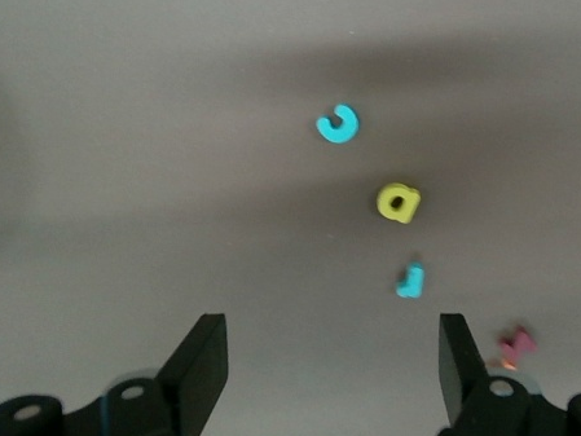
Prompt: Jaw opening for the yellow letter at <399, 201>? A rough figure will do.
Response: ~0.03 m

